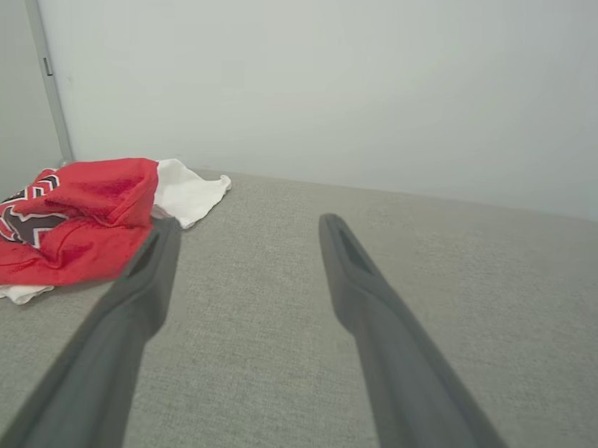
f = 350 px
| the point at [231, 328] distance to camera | 10.3 in |
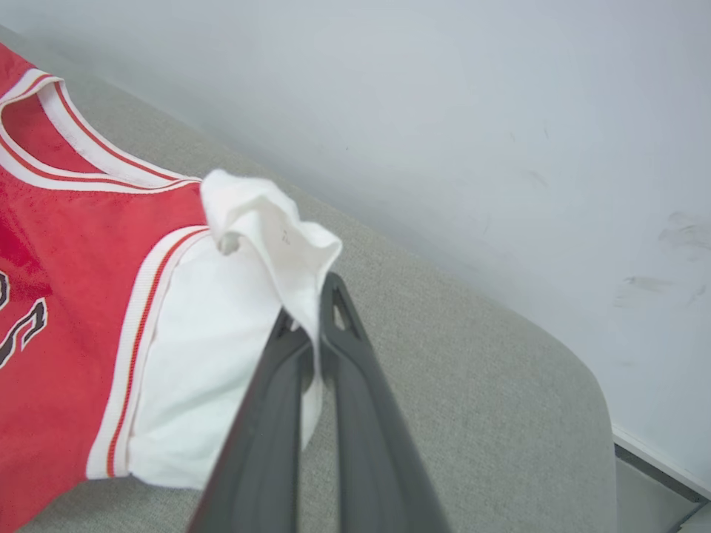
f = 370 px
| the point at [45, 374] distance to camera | 7.2 in |
